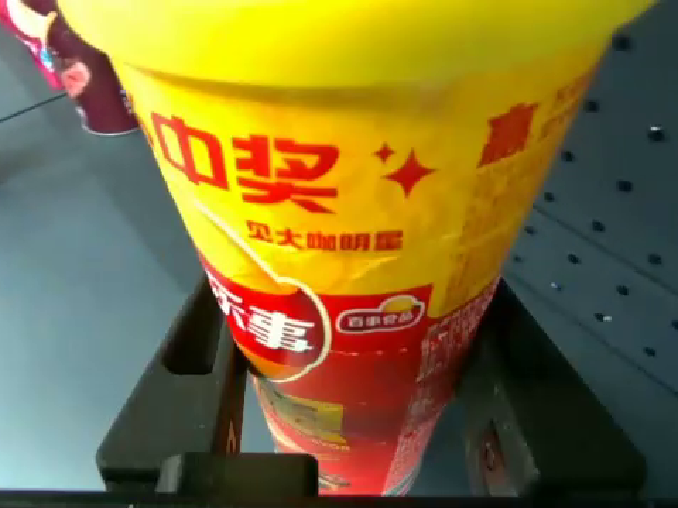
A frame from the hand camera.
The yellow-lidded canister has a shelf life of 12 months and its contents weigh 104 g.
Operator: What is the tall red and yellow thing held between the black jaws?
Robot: It is a snack canister with a yellow lid.
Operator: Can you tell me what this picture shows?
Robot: A black gripper holds a red and yellow canister with Chinese writing above a grey surface, with other containers in the top left corner.
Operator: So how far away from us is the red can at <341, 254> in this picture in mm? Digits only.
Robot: 57
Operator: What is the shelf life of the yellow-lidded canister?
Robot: 12 months
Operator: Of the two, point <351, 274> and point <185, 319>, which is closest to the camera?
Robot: point <351, 274>
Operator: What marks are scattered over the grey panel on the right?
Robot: Small dark holes
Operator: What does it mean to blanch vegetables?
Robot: Boil briefly, then chill in ice water
